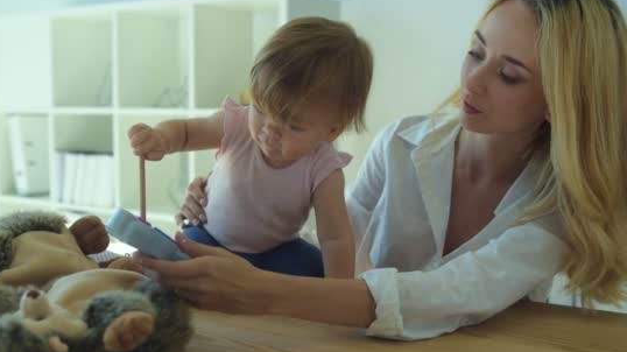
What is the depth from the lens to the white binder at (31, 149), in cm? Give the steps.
Edge pixels: (27, 113), (30, 195)
Actual size parallel to the image plane ≈ 40.6 cm
Size in the image = √((30 − 27)² + (195 − 113)²) = 82 px
Focal length ≈ 680 px
Depth = focal length × actual size / size in the image = 680 × 40.6 / 82 = 336.7 cm
